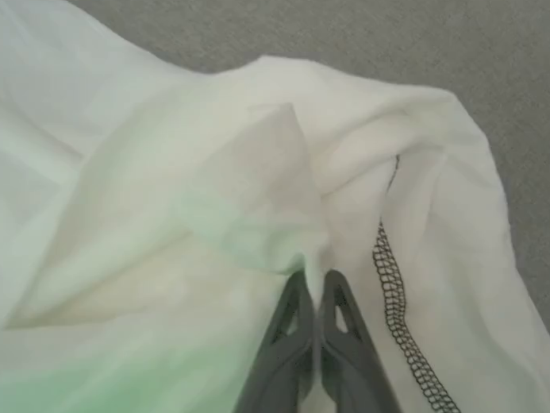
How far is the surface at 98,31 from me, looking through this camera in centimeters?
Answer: 19.2 centimetres
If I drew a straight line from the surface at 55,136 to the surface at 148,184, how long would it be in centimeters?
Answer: 5.1 centimetres
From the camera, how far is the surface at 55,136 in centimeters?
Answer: 16.9 centimetres
